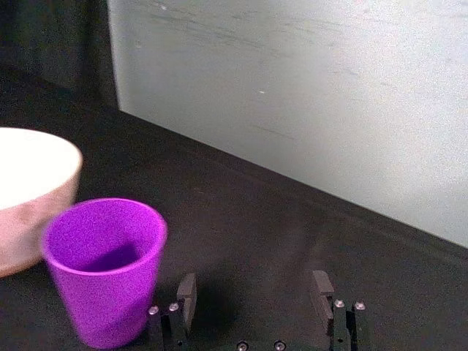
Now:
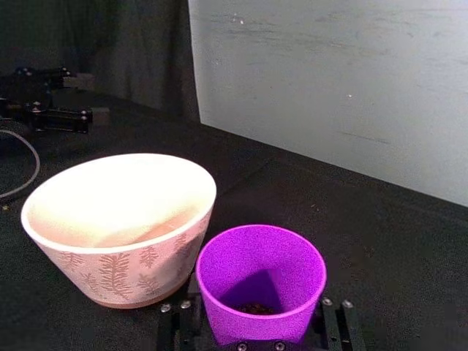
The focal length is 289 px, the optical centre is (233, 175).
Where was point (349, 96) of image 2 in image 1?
[261, 92]
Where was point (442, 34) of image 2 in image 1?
[335, 45]
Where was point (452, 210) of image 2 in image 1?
[319, 197]
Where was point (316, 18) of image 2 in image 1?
[233, 15]
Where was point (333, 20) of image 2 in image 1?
[247, 18]
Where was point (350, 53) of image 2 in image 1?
[262, 52]
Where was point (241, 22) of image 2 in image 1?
[163, 8]
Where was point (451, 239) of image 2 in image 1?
[310, 220]
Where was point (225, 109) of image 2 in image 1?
[146, 95]
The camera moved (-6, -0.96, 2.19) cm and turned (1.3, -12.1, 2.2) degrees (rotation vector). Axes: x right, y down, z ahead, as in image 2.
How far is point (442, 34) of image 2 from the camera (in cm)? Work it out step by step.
Same point in image 1: (335, 45)
Lens distortion: small
Without the rotation = (335, 45) rotated by (-1.3, 12.1, -2.2) degrees = (403, 34)
Parallax in x = 403 - 442 = -39 px
Pixels from centre = 403 - 233 = 170 px
Depth = (focal length · move right - pixels from centre · move ahead) / parallax = (289 · (-6) - 170 · 2.19) / (-39) = (-1734 - 372.3) / (-39) = -2106.3 / (-39) = 54.0 cm
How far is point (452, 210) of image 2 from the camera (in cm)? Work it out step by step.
Same point in image 1: (319, 197)
Lens distortion: small
Without the rotation = (319, 197) rotated by (-1.3, 12.1, -2.2) degrees = (392, 201)
Parallax in x = 392 - 452 = -60 px
Pixels from centre = 392 - 233 = 159 px
Depth = (focal length · move right - pixels from centre · move ahead) / parallax = (289 · (-6) - 159 · 2.19) / (-60) = (-1734 - 348.21) / (-60) = -2082.21 / (-60) = 34.7 cm
